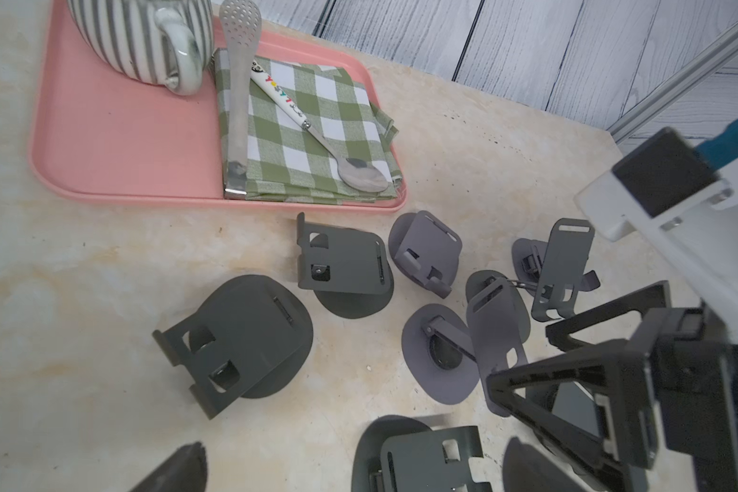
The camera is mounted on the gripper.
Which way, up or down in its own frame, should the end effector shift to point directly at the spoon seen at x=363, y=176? Up.
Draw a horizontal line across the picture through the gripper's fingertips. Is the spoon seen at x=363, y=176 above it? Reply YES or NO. YES.
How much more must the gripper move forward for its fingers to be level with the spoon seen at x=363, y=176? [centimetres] 25.2 centimetres.
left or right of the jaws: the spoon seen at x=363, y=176 Right.
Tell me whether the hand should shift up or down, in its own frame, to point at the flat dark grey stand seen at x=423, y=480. Down.
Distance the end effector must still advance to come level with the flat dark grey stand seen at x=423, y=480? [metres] 0.072 metres.
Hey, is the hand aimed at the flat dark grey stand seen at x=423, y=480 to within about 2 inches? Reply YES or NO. NO.
